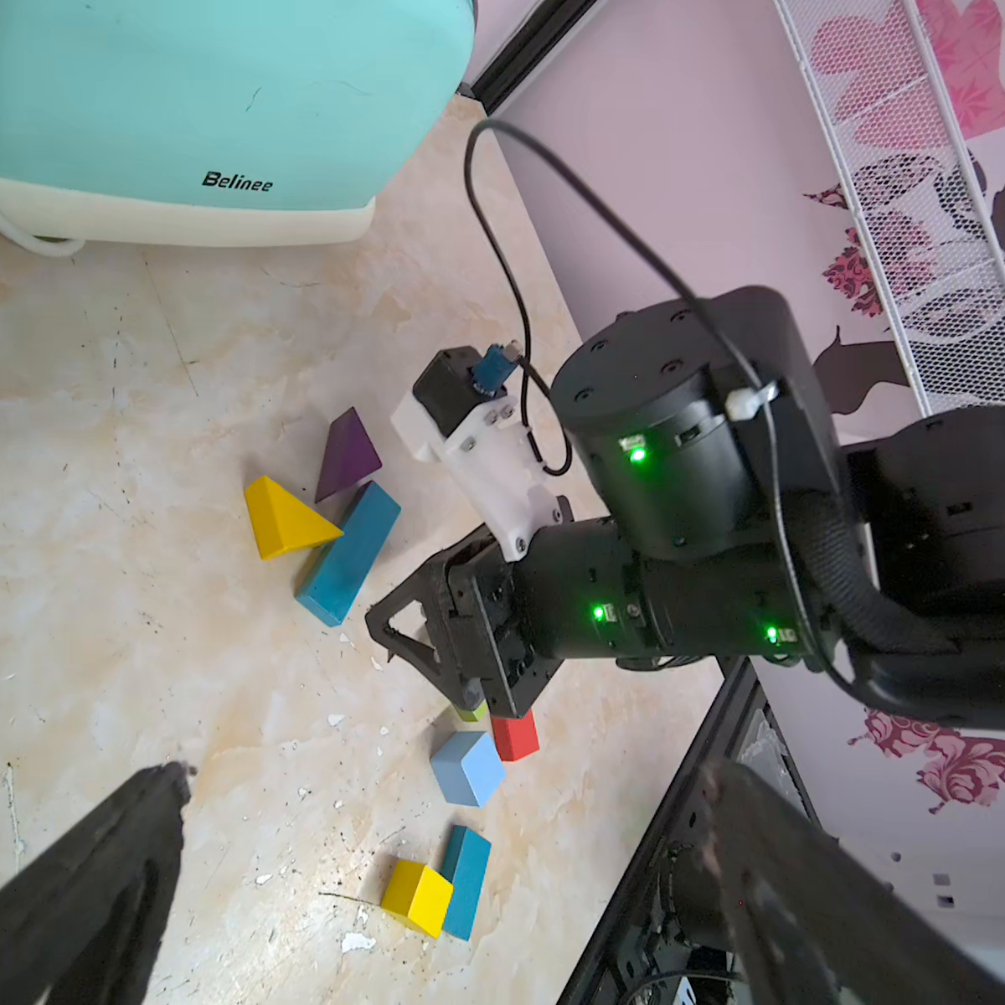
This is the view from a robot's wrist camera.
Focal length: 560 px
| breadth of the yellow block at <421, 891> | 3.5 centimeters. |
